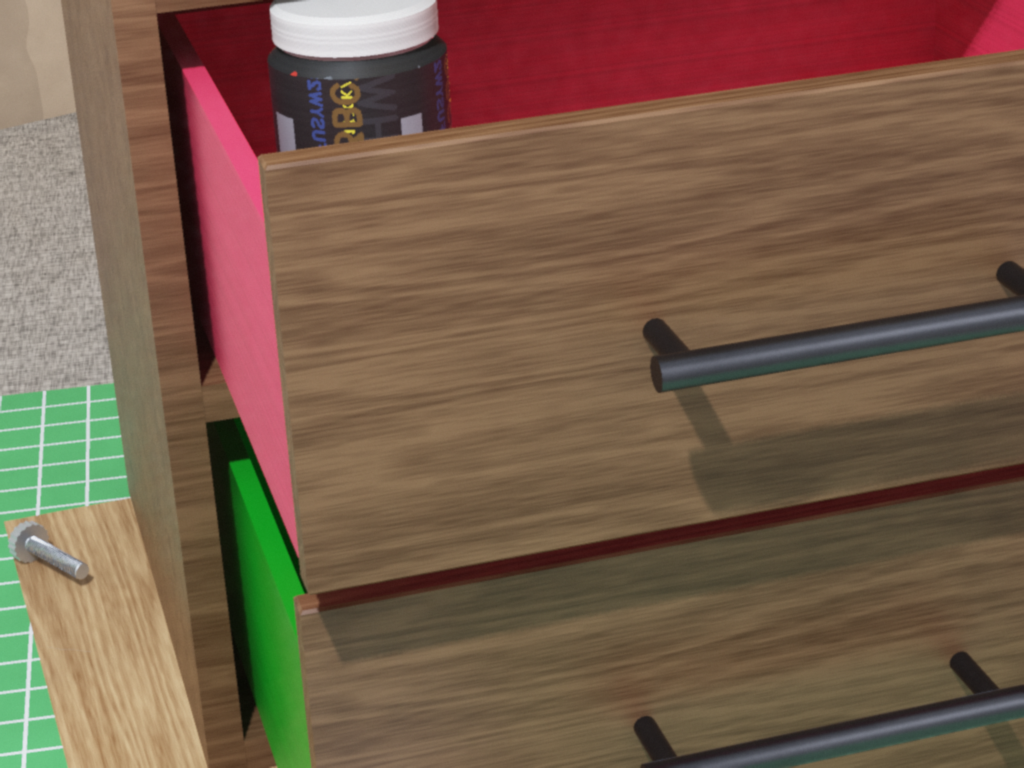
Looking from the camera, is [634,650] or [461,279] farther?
[634,650]

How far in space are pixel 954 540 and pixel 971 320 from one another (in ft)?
0.410

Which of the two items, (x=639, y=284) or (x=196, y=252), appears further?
(x=196, y=252)

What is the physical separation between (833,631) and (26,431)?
564 millimetres

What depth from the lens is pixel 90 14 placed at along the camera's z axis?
857mm

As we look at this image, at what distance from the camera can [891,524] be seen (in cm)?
75.5

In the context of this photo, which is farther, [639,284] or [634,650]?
[634,650]

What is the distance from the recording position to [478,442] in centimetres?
67.4

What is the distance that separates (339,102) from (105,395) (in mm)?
500

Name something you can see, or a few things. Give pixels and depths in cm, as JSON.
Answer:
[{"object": "bolt", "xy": [37, 546], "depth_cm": 104.9}]

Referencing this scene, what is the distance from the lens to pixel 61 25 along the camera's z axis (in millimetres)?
3844

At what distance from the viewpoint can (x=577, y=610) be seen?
73.4 cm

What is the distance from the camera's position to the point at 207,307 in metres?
0.848

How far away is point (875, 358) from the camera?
0.701 m

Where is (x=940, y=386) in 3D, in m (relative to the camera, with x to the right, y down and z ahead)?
(0.135, 0.001, 0.712)

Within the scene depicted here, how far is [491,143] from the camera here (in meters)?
0.637

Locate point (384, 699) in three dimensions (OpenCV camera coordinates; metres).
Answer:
(-0.041, 0.102, 0.727)

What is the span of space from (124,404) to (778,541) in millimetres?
401
